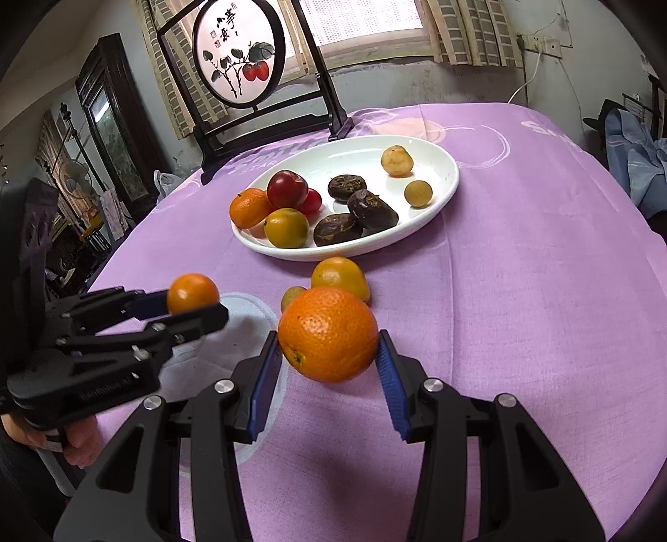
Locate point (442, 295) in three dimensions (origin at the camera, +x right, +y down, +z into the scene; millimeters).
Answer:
(77, 16, 164)

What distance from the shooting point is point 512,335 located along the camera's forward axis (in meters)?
0.125

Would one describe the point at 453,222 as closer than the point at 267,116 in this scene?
Yes

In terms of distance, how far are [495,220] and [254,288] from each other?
22.8 centimetres

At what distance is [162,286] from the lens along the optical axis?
0.932 ft

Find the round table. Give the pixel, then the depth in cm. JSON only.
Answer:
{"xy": [542, 292], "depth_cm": 13.3}

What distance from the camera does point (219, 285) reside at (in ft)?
0.809

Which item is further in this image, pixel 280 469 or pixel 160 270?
pixel 160 270

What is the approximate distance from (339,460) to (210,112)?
1.372 meters

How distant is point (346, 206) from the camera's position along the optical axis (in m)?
0.267

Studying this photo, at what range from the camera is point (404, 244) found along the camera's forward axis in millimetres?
210

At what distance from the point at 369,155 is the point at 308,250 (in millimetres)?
217

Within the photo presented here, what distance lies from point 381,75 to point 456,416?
113.2 centimetres

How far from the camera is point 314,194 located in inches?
10.23

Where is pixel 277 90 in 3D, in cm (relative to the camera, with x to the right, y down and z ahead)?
(-24.4, -83.0, 93.6)

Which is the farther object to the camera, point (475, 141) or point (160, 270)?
point (160, 270)

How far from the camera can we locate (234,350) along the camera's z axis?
188 mm

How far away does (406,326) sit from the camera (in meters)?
0.159
